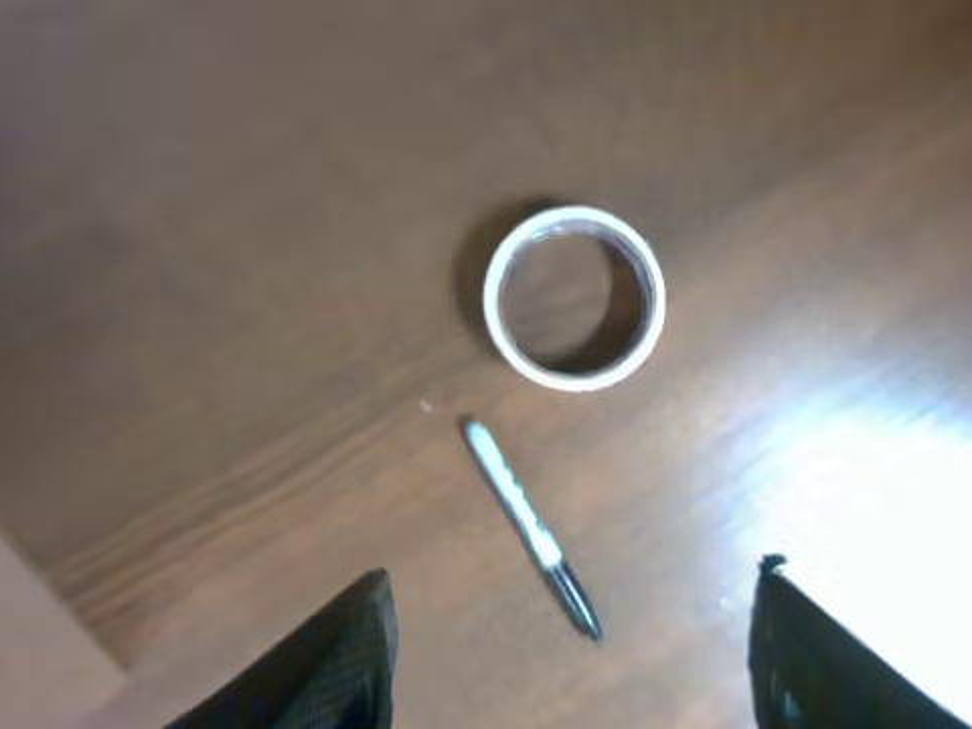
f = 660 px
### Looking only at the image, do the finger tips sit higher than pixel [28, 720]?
yes

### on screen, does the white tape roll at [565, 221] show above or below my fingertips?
above

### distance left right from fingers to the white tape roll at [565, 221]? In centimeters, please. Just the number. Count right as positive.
-0.7

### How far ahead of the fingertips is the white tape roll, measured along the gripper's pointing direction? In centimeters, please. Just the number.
26.4

